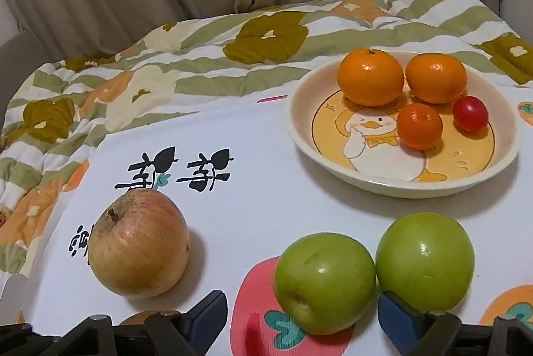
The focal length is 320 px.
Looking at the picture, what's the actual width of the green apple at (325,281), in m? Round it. Approximately 0.05 m
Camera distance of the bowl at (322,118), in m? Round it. Approximately 0.28 m
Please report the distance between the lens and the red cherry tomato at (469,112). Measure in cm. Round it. Approximately 23 cm
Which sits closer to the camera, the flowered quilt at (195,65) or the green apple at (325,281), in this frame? The green apple
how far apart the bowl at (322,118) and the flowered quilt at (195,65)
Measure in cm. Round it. Approximately 70 cm
